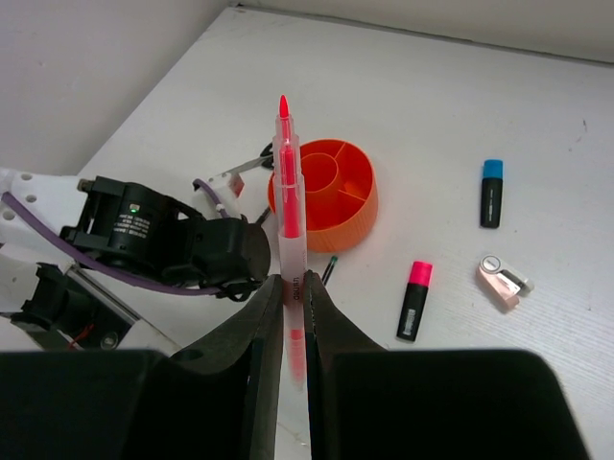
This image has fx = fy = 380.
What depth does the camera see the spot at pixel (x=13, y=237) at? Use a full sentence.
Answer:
From the lens, the spot at pixel (x=13, y=237) is about 0.296m away.
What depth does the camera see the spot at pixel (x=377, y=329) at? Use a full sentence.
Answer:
From the lens, the spot at pixel (x=377, y=329) is about 0.497m away.
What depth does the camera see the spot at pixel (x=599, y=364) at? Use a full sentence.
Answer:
From the lens, the spot at pixel (x=599, y=364) is about 0.415m away.
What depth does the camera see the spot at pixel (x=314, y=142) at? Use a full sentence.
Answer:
From the lens, the spot at pixel (x=314, y=142) is about 0.545m away.
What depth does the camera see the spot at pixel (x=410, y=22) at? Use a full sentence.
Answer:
From the lens, the spot at pixel (x=410, y=22) is about 0.733m away.
